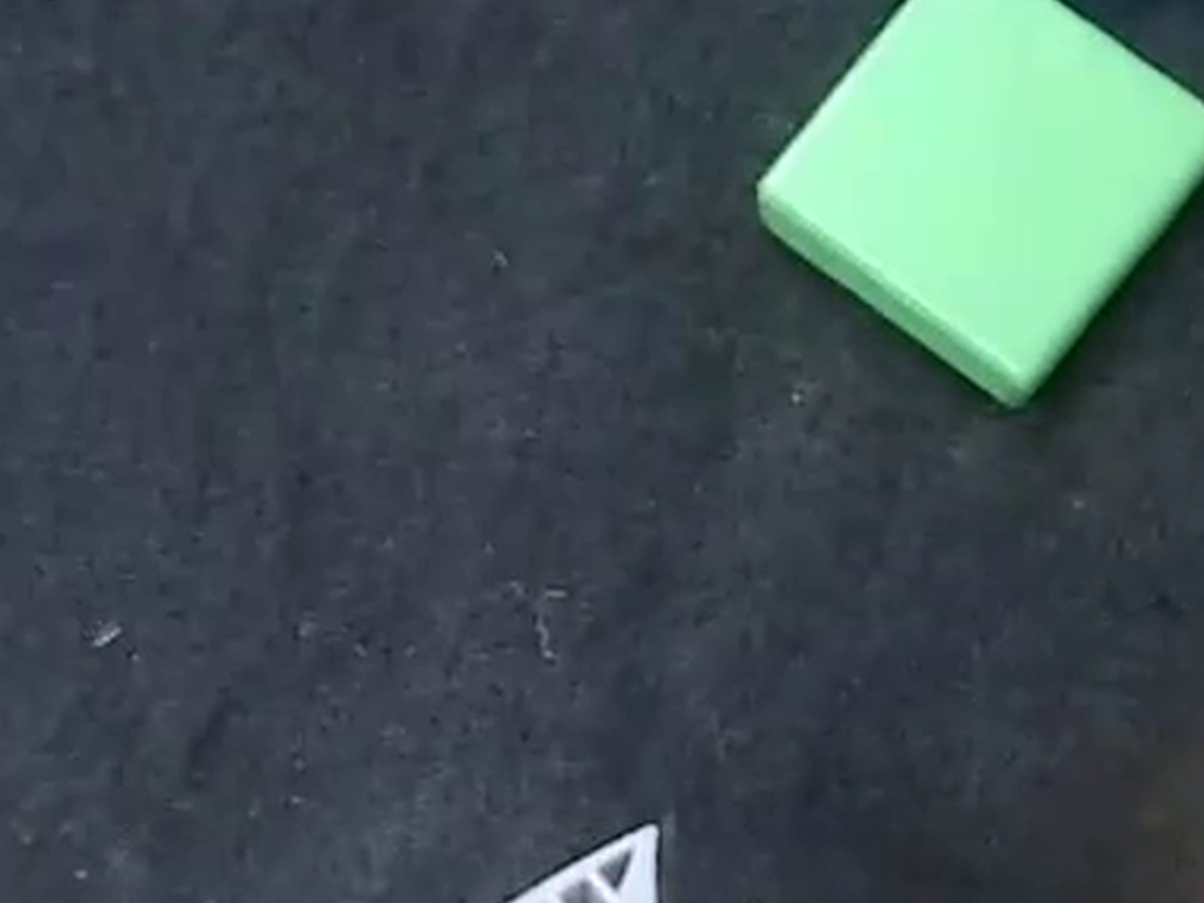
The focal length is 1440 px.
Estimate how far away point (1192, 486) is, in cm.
15.1
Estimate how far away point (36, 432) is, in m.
0.164
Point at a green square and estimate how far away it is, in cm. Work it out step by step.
Position in the image: (996, 169)
Opposite edges: (881, 313), (1094, 30)
Span in the image = √((1094 − 881)² + (313 − 30)²) = 354 px
Real span ≈ 3.7 cm
Depth = focal length × real span / span in the image = 1440 × 3.7 / 354 = 15.1 cm
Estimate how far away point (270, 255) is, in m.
0.164
